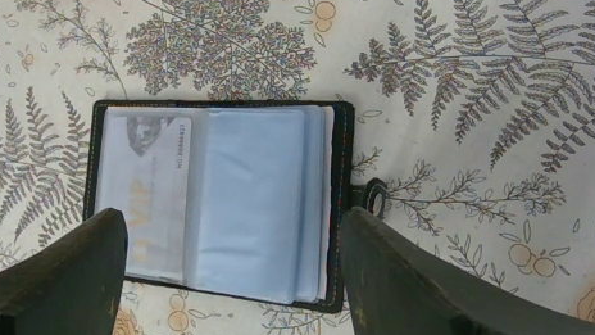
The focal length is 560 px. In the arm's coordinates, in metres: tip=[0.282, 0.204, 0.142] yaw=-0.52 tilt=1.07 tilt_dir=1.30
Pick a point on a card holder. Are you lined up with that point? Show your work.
Card holder: at (287, 208)
Going straight down, the gripper lands at: (352, 223)
Error right in the image: about -0.030 m
Error up in the image: about 0.008 m
Image right, in the arm's axes = (cos(yaw), sin(yaw)) = (cos(-0.52), sin(-0.52)) = (0.868, -0.497)
Image up, in the arm's axes = (-sin(yaw), cos(yaw)) = (0.497, 0.868)
Move = error right * image right + error up * image up = -0.030 * (0.868, -0.497) + 0.008 * (0.497, 0.868) = (-0.022, 0.022) m
New position = tip + move = (0.282, 0.204) + (-0.022, 0.022) = (0.260, 0.226) m
Distance to move = sqrt((-0.022)^2 + 0.022^2) = 0.031 m
Lined up (within 0.02 m)? 0.031 >= 0.02, so no
